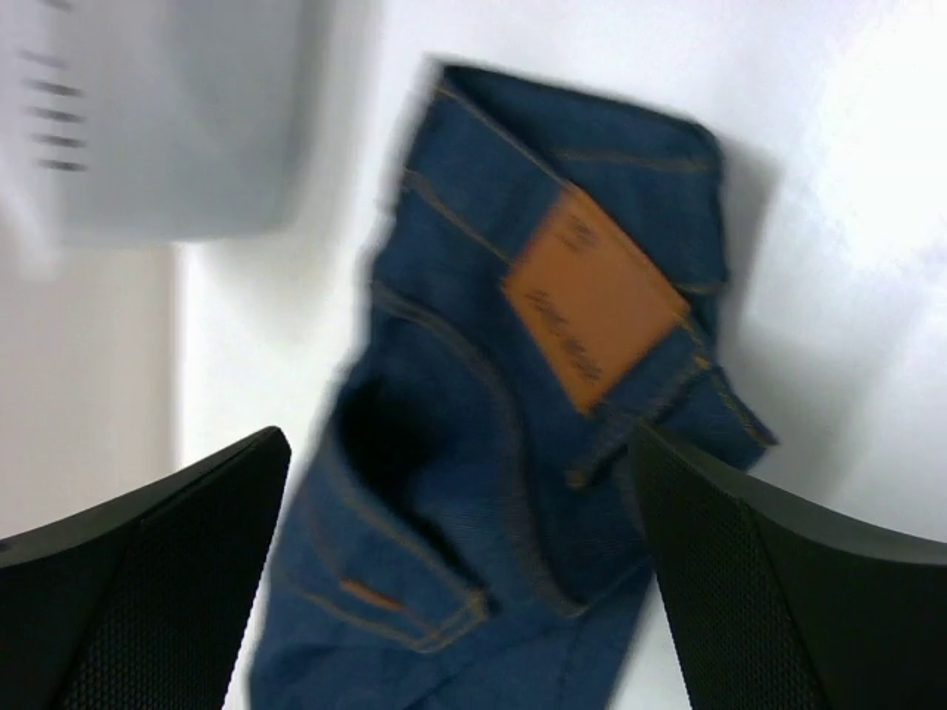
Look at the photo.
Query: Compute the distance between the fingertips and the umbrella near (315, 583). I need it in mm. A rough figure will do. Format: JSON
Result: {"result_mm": null}
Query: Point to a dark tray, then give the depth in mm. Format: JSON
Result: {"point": null, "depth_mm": null}
